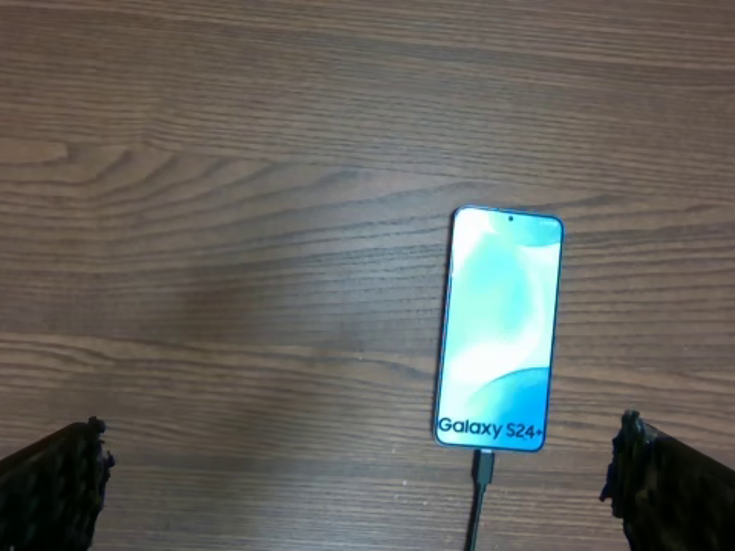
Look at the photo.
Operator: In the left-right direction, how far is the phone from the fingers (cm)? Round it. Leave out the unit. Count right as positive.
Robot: +11
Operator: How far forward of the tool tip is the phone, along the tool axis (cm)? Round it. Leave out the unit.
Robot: 21
